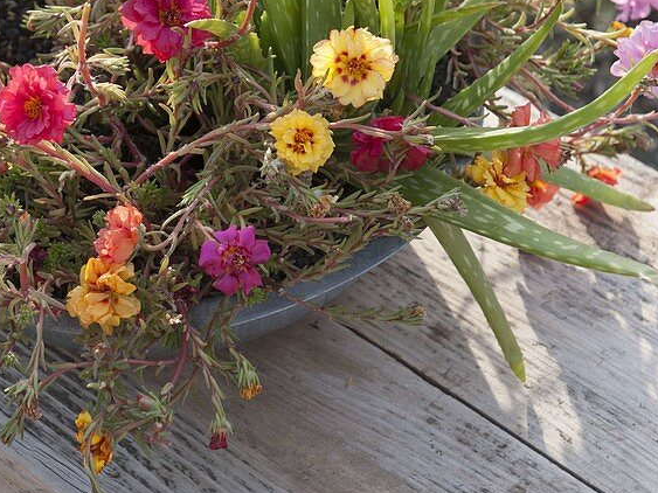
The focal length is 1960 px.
Which one is closer to the lens, the yellow flower at pixel <353, 66> or point <407, 362>, in this image?
[A] point <407, 362>
[B] the yellow flower at pixel <353, 66>
B
What's the depth to the green aloe leaf at pixel <520, 229>?
[A] 0.83 meters
[B] 1.23 meters
B
Estimate the distance from the camera to the metal planter bowl.
[A] 1.22 meters
[B] 2.50 meters
[C] 1.74 meters
[D] 3.59 meters
A
what is distance of point <277, 249> to the camera
[A] 1.25 meters
[B] 0.80 meters
A
